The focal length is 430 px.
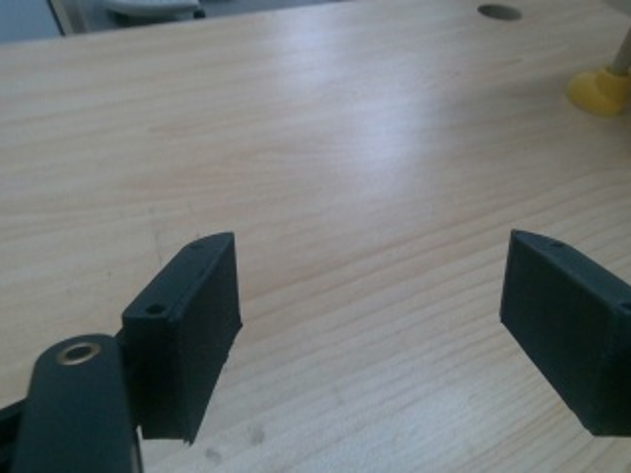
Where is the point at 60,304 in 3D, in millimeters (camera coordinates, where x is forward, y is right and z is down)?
(200, -118, 31)

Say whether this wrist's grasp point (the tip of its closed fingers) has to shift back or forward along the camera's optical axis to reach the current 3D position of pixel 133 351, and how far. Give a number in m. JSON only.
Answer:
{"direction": "back", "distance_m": 0.044}

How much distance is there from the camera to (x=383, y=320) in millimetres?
197

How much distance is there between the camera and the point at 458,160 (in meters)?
0.280

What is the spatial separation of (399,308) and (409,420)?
0.052 meters

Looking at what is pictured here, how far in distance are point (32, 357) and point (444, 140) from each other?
265mm

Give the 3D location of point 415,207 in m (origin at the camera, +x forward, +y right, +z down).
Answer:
(0.248, 0.058, -0.017)

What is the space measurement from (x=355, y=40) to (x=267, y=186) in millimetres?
226

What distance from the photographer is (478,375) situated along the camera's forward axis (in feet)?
0.591

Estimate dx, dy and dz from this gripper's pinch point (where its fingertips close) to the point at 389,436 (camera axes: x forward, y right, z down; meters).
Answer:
(0.050, 0.015, 0.070)

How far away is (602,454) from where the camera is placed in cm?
15.9

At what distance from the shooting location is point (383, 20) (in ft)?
1.444

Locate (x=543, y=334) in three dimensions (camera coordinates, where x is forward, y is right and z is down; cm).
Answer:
(8.3, 4.5, 1.9)

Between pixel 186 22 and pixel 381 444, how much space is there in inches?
16.61

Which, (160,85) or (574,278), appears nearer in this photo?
(574,278)

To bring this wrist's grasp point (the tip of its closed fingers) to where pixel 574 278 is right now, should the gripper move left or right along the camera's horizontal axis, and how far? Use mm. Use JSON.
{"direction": "right", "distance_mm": 34}

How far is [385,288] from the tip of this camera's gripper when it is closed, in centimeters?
10.0

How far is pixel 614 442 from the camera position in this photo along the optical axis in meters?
0.163

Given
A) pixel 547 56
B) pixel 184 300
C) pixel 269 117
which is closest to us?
pixel 184 300

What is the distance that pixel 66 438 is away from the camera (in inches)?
1.99

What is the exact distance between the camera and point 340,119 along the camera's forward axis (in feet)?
1.019

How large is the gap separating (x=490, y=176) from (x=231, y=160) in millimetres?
165

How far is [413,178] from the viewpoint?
26.6 centimetres

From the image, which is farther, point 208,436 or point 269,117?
point 269,117

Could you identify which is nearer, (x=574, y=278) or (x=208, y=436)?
(x=574, y=278)

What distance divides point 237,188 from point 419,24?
30.4 cm

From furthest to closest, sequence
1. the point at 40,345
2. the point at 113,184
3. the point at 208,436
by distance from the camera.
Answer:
1. the point at 113,184
2. the point at 40,345
3. the point at 208,436
